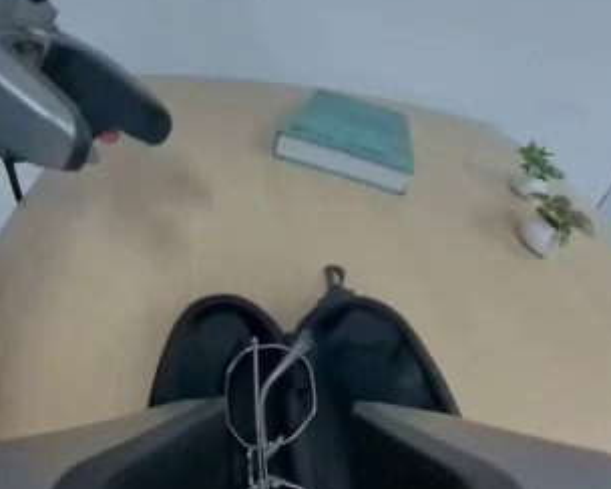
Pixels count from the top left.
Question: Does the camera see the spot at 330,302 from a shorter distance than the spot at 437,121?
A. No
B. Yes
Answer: B.

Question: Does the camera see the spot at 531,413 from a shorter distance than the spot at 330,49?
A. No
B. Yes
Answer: B.

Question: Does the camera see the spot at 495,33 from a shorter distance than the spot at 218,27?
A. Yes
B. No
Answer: B.

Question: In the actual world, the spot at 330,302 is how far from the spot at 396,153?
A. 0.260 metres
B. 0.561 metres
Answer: A.

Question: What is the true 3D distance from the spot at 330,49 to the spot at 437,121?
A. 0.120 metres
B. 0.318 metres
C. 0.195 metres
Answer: B.

